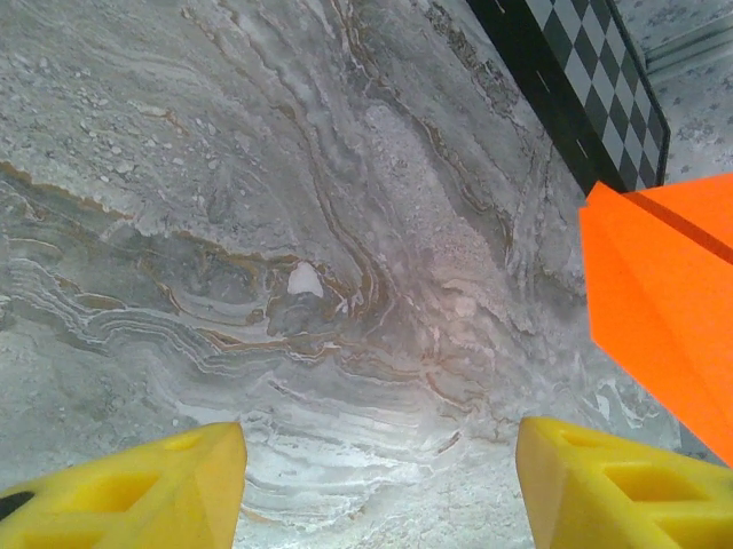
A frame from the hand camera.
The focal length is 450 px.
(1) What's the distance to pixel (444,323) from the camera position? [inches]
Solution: 12.0 inches.
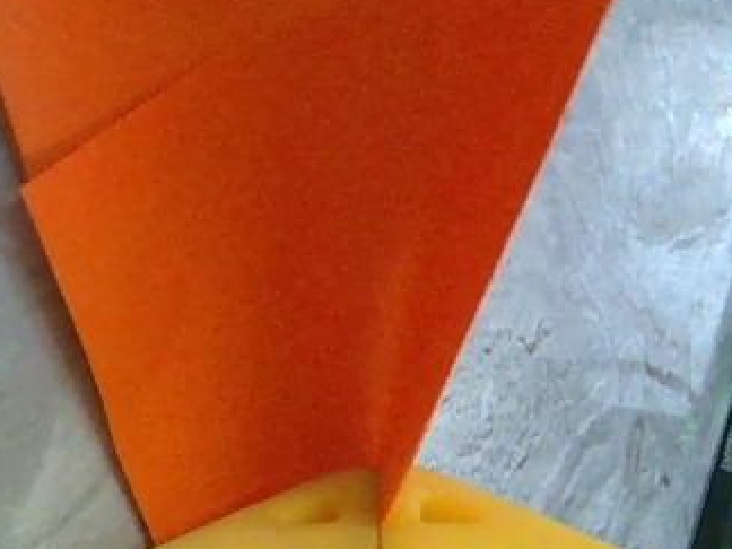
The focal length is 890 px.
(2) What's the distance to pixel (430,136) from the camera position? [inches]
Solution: 3.5 inches.
